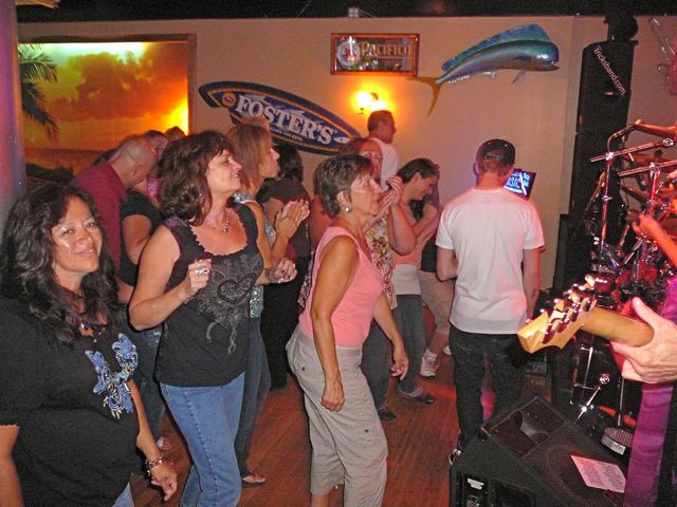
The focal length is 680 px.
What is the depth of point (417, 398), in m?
4.539
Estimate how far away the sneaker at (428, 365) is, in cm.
516.1
